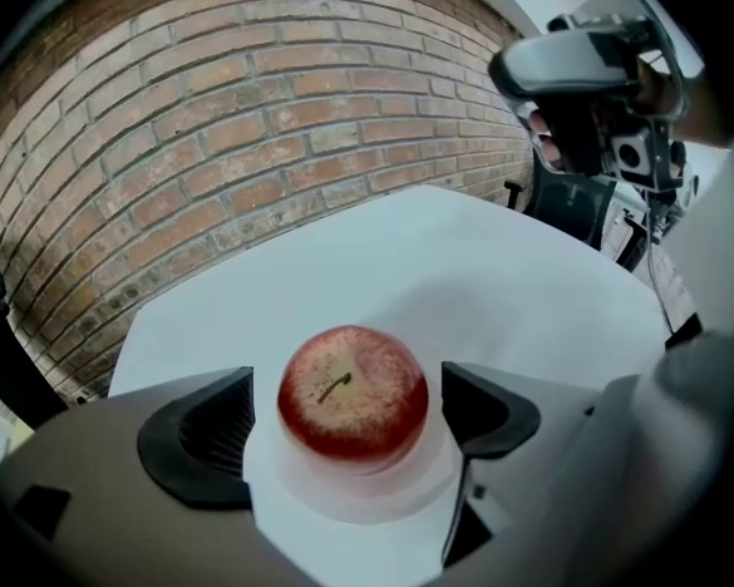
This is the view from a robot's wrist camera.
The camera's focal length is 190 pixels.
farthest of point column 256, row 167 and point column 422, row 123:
point column 422, row 123
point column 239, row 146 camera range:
23cm
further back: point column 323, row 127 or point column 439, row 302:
point column 323, row 127
